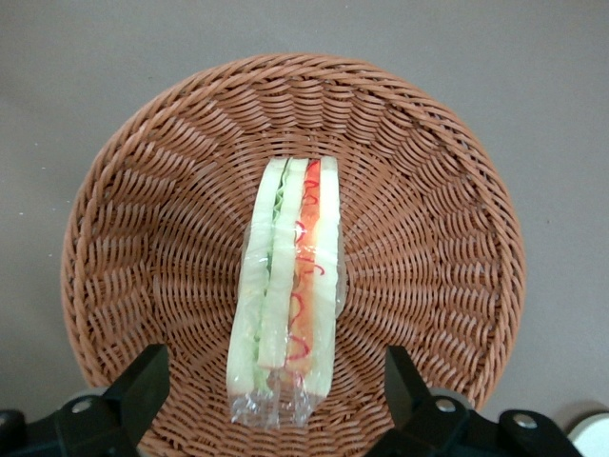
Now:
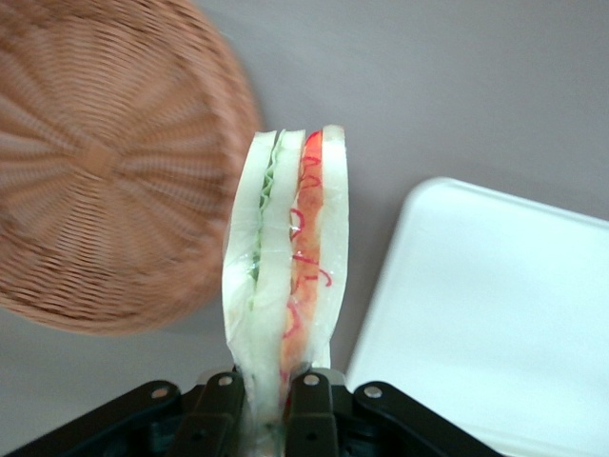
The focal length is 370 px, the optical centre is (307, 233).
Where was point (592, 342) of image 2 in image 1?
out of view
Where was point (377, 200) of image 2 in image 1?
[545, 411]
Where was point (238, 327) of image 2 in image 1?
moved
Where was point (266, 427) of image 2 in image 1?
moved
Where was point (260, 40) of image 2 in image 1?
hidden
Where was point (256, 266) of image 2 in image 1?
moved
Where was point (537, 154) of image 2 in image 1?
out of view
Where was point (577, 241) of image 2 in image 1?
out of view
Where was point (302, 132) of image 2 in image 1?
moved
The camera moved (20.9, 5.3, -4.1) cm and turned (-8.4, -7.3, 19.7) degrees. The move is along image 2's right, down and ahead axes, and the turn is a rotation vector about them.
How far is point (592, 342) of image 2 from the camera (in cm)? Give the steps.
In image 1: out of view, so can't triangulate
Estimated depth ≈ 36.8 cm
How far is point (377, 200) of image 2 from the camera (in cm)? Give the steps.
In image 1: (545, 411)
Lens distortion: small
Without the rotation = (545, 411) rotated by (8.4, 7.3, -19.7) degrees = (646, 262)
Shift in x = 646 - 377 = 269 px
Pixels from centre = 646 - 307 = 339 px
Depth = (focal length * move right - pixels from centre * move ahead) / shift = (370 * 20.9 - 339 * (-4.1)) / 269 = (7733 - (-1389.9)) / 269 = 9122.9 / 269 = 33.9 cm
